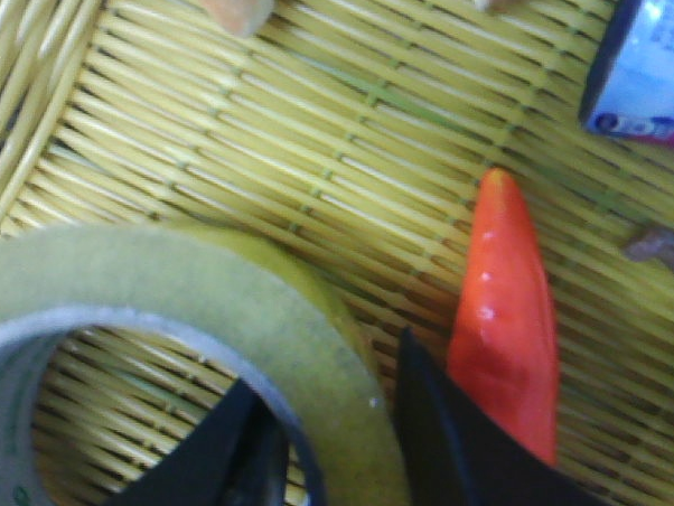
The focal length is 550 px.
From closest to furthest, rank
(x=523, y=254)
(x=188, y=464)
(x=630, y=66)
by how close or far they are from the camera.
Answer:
(x=188, y=464) → (x=630, y=66) → (x=523, y=254)

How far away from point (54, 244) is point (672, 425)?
15.4 cm

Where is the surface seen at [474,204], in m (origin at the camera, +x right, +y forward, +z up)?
(0.036, 0.146, 0.013)

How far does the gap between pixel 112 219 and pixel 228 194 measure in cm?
3.0

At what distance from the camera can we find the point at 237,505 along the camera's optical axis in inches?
2.81

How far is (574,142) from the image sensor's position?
0.144m

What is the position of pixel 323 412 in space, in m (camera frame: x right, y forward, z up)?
(-0.002, 0.091, -0.026)

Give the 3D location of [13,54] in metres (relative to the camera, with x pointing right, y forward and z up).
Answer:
(-0.076, 0.128, 0.047)

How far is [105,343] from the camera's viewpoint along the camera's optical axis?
0.468ft

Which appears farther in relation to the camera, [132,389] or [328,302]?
[132,389]

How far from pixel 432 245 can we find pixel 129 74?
8.9 cm

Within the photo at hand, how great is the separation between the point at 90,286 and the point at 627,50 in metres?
0.104

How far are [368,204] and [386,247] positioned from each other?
0.041 ft

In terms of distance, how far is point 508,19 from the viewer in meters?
0.142

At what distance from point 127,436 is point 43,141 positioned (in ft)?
0.257

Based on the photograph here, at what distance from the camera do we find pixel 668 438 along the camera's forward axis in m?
0.150

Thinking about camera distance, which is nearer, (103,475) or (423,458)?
(423,458)

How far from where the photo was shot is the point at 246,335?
8.9 cm

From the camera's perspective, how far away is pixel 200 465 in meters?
0.075

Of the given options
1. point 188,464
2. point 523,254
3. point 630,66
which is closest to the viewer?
point 188,464

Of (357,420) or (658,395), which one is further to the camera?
(658,395)

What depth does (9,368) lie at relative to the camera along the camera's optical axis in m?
0.124

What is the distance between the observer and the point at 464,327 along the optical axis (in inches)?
5.09
